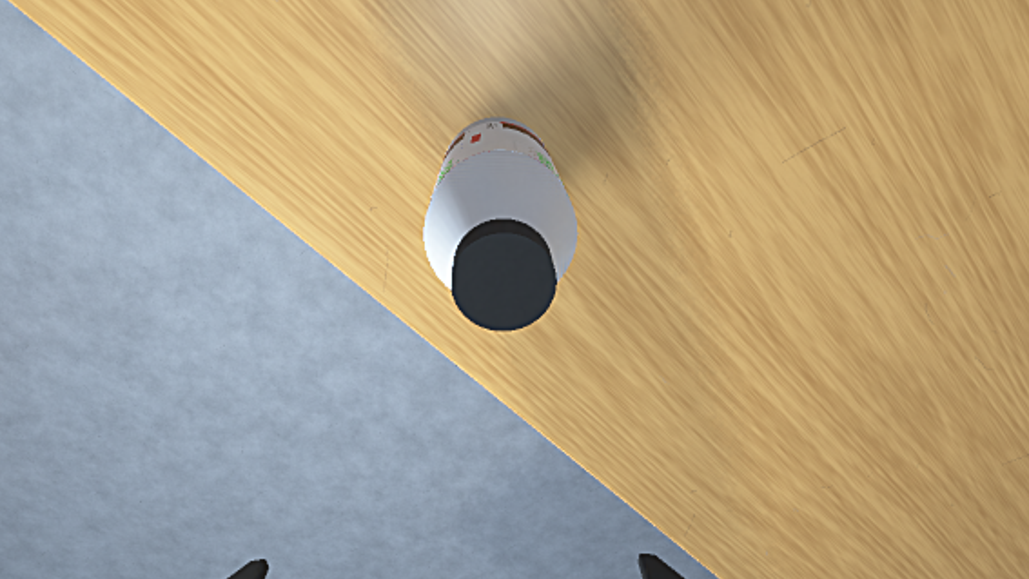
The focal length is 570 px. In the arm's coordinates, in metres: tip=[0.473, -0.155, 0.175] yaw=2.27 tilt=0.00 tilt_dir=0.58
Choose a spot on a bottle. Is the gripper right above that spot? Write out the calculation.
Bottle: pixel (499, 211)
Spot straight below the gripper: (472, 267)
Offset right in the image ≈ 0.013 m
Offset up in the image ≈ 0.062 m
Image right, in the arm's axes = (cos(yaw), sin(yaw)) = (cos(2.27), sin(2.27)) = (-0.644, 0.765)
Image up, in the arm's axes = (-sin(yaw), cos(yaw)) = (-0.765, -0.644)
Move = offset right × image right + offset up × image up = 0.013 × (-0.644, 0.765) + 0.062 × (-0.765, -0.644) = (-0.056, -0.030) m
Goal = tip + move = (0.473, -0.155) + (-0.056, -0.030) = (0.417, -0.185) m
Distance to move = √((-0.056)² + (-0.030)²) = 0.064 m
Lined up (within 0.02 m)? 0.064 ≥ 0.02, so no
